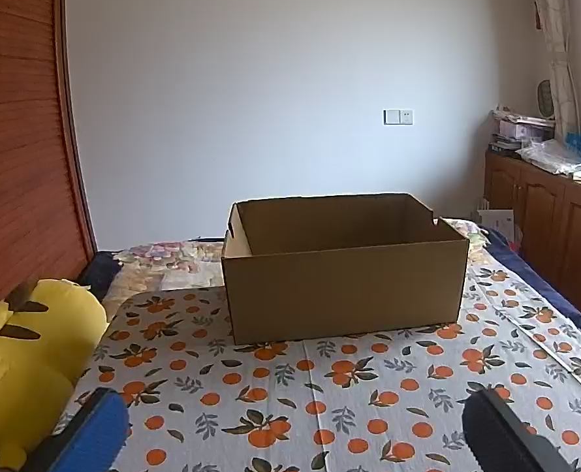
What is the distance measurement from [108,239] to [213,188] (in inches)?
28.83

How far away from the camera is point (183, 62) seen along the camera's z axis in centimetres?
199.4

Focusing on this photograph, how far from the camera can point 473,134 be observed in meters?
2.232

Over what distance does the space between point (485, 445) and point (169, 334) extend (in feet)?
1.607

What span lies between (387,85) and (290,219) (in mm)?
1751

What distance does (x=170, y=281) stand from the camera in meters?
1.215

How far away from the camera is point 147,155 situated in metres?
2.145

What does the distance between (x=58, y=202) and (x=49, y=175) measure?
0.091 m

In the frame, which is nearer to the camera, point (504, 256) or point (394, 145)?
point (504, 256)

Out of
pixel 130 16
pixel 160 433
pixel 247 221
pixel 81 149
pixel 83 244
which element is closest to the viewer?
pixel 160 433

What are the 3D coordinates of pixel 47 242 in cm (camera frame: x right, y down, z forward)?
(-69.1, 0.3, 99.3)

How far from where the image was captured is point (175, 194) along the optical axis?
88.09 inches

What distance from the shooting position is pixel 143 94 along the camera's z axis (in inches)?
79.92

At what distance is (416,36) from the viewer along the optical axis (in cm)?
202.6

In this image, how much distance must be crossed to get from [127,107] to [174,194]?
22.80 inches

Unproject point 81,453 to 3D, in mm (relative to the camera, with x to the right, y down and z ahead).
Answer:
(-53, 53, 79)

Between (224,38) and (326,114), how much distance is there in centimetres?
70.3

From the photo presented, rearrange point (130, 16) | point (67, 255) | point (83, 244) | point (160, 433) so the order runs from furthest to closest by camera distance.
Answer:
point (130, 16)
point (83, 244)
point (67, 255)
point (160, 433)

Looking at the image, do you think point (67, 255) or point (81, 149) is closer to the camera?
point (67, 255)

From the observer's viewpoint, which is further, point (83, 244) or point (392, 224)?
point (83, 244)

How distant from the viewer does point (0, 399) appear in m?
0.468

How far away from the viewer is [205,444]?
336 millimetres

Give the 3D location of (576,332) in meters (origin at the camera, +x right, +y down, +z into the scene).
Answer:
(0.407, 0.126, 0.452)
